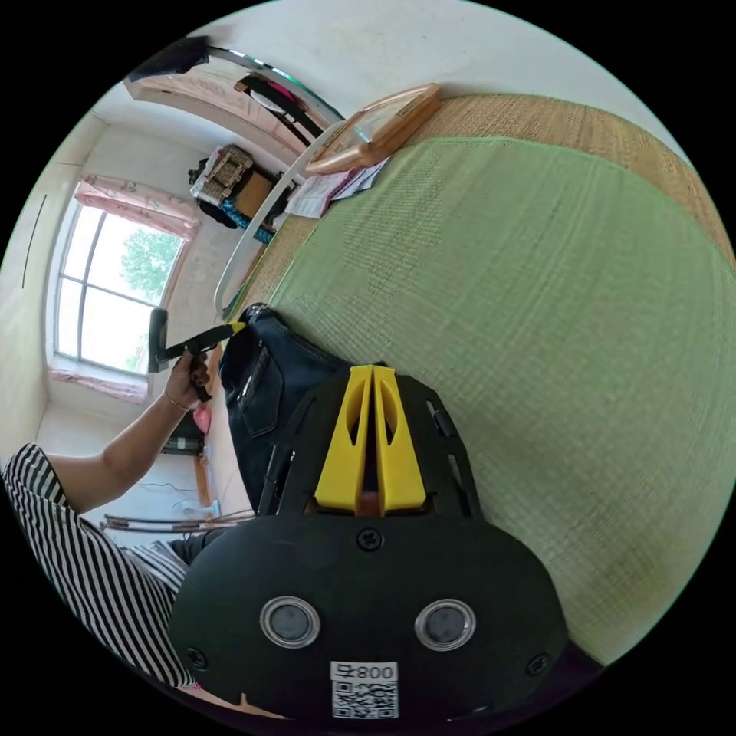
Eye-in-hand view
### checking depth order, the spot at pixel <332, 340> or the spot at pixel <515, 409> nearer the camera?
the spot at pixel <515, 409>

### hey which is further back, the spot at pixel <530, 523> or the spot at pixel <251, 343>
the spot at pixel <251, 343>

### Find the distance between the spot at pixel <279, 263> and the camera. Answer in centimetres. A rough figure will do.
78 centimetres

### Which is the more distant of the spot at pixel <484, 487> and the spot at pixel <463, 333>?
the spot at pixel <463, 333>

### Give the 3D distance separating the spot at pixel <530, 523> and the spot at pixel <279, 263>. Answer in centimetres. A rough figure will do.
106 centimetres

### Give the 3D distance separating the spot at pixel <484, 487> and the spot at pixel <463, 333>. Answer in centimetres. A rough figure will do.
22 centimetres

